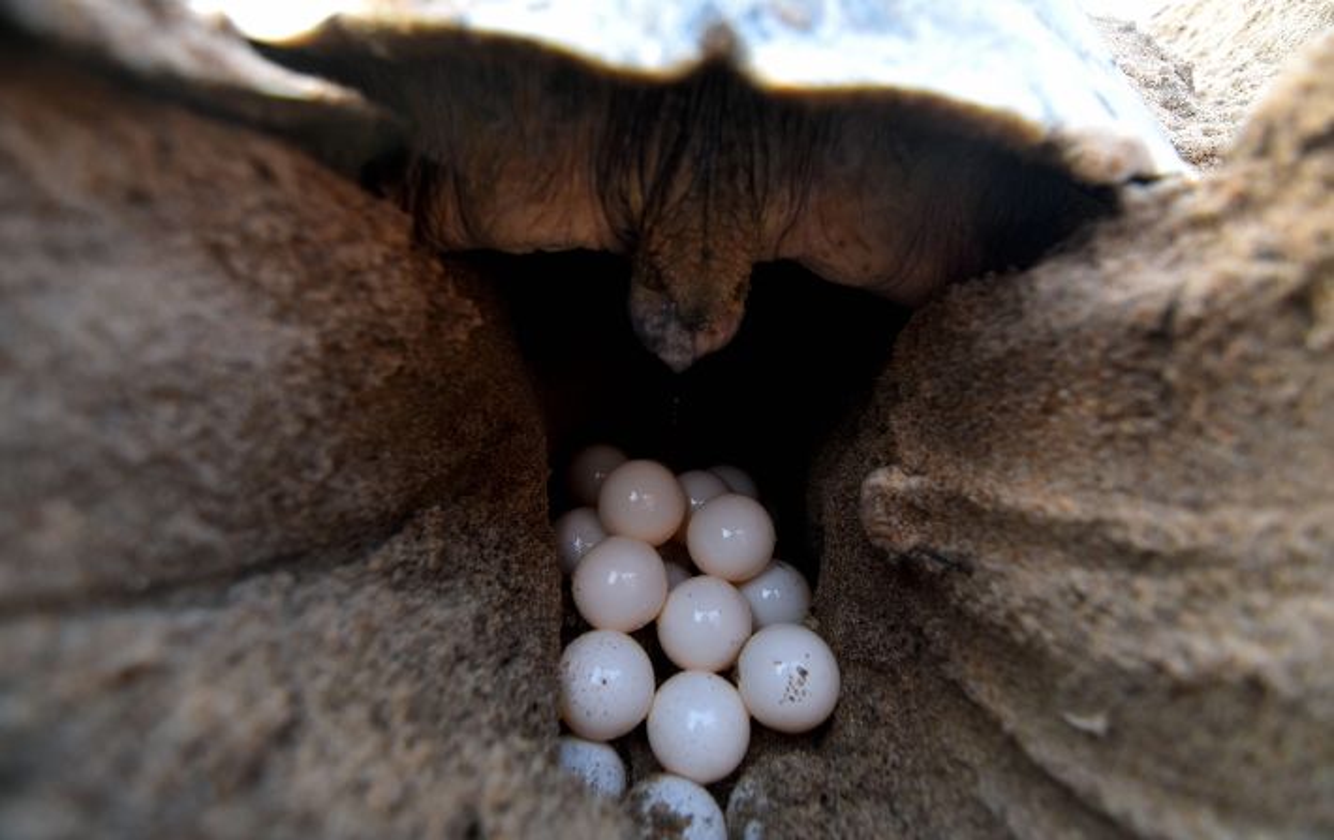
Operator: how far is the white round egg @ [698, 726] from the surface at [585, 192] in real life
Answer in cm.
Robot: 20.9 centimetres
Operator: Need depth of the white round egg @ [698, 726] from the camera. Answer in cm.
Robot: 38.6 centimetres
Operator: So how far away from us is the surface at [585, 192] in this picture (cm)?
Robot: 34.9 centimetres
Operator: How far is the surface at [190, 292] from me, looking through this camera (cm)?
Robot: 26.4 centimetres
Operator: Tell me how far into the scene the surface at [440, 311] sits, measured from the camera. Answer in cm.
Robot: 33.7 centimetres
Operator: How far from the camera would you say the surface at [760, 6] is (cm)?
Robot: 29.8 centimetres
